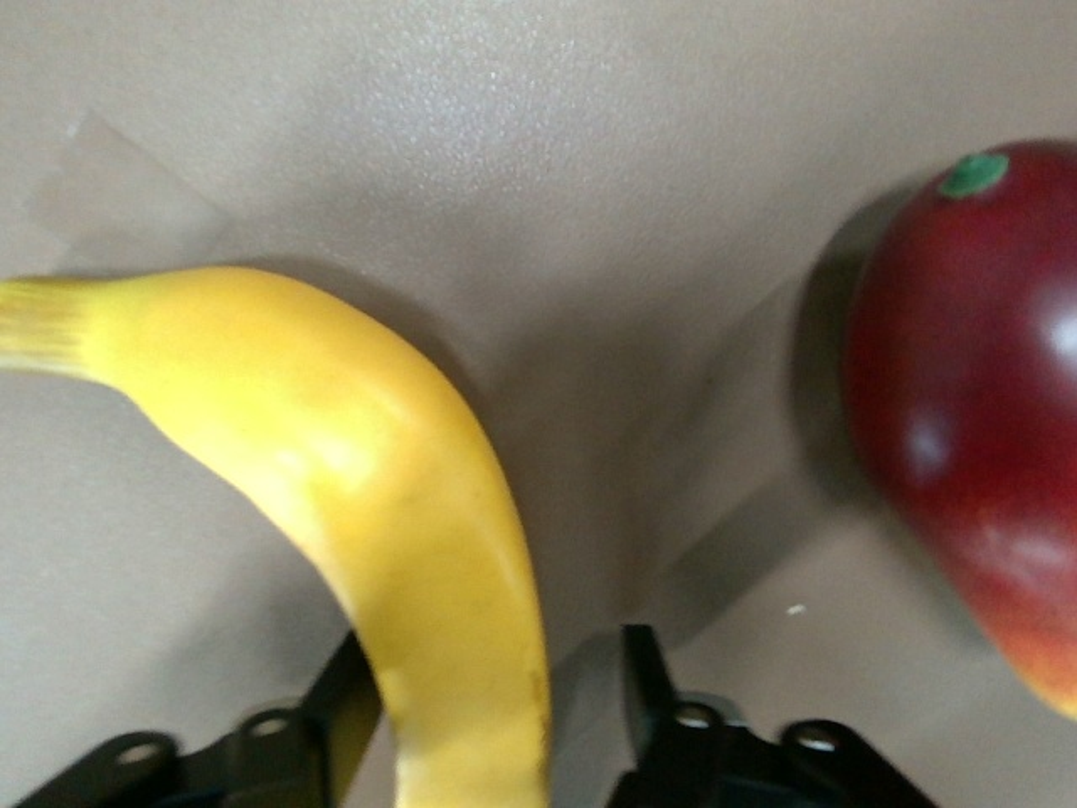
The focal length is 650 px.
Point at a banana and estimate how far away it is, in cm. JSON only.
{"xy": [275, 382], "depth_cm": 10.2}
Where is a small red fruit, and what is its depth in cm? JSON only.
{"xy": [960, 374], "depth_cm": 9.8}
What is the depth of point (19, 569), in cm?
13.6
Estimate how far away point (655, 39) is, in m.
0.119
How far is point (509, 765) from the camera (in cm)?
12.3
